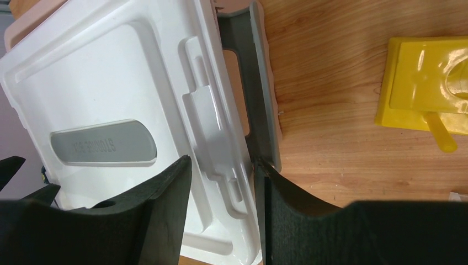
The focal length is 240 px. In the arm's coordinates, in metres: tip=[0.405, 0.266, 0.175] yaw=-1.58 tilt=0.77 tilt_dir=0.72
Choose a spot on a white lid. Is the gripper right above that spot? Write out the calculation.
White lid: at (117, 64)
Where the gripper would land: (222, 162)
Offset right in the picture ≈ -0.076 m
Offset up in the picture ≈ 0.057 m
Picture right, in the arm's axes = (cos(yaw), sin(yaw)) = (cos(-1.58), sin(-1.58)) = (-0.009, -1.000)
Picture up, in the arm's axes = (-sin(yaw), cos(yaw)) = (1.000, -0.009)
Move = offset right * picture right + offset up * picture up = -0.076 * (-0.009, -1.000) + 0.057 * (1.000, -0.009) = (0.058, 0.075) m
New position = tip + move = (0.405, 0.266) + (0.058, 0.075) = (0.463, 0.341) m
Length of the move = sqrt(0.058^2 + 0.075^2) = 0.095 m
Lined up (within 0.02 m)? 0.095 >= 0.02, so no
